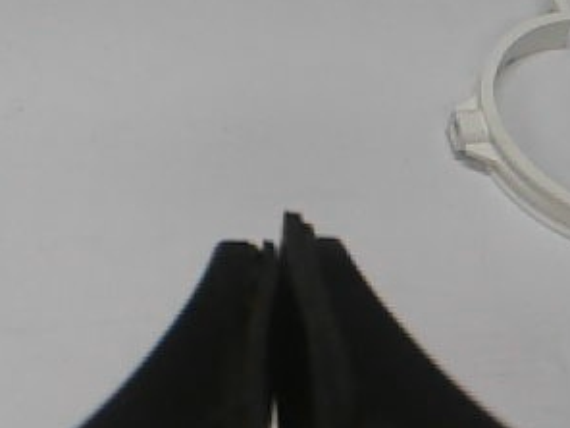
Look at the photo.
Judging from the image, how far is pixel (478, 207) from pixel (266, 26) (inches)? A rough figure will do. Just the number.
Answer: 5
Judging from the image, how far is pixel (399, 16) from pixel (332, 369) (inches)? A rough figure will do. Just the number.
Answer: 15
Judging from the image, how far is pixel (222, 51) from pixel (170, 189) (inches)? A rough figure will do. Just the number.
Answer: 3
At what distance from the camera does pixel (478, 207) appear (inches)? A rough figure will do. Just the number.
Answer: 16
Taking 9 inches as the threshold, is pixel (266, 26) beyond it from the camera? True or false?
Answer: true
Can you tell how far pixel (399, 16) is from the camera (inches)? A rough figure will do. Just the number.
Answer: 18
